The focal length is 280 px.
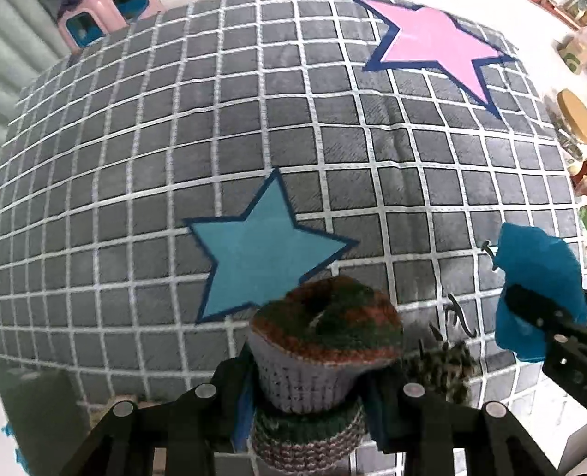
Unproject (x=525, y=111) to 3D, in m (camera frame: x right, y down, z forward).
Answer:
(0.274, -0.165, 0.232)

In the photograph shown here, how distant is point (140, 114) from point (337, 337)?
28.2cm

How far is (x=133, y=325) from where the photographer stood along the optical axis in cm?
20.7

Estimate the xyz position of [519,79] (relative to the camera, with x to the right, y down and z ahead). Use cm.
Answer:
(29.0, -22.3, 24.1)

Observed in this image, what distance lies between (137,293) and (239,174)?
13.1 centimetres

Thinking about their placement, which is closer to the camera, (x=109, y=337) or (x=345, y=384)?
(x=345, y=384)

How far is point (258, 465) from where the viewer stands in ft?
0.606

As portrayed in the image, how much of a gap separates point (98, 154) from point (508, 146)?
425 millimetres

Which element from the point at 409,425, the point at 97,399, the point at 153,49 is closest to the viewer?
the point at 409,425

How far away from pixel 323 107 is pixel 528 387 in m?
0.342

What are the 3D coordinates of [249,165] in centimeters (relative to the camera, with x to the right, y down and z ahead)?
(-3.6, -5.9, 22.6)

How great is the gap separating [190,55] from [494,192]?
13.34 inches

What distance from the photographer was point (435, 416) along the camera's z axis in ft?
0.190

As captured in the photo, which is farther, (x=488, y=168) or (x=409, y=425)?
(x=488, y=168)

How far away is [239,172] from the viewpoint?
0.225 metres

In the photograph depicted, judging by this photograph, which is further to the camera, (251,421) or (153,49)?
(153,49)

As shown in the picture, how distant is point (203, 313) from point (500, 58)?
0.462 m

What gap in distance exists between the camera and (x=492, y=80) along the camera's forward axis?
24.2 cm

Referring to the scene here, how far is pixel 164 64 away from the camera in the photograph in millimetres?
250

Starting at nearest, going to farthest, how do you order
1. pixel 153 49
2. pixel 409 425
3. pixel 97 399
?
pixel 409 425
pixel 97 399
pixel 153 49

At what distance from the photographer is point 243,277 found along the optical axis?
0.698 feet

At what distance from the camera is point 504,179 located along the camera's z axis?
0.720 ft

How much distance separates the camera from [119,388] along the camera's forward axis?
0.197 meters
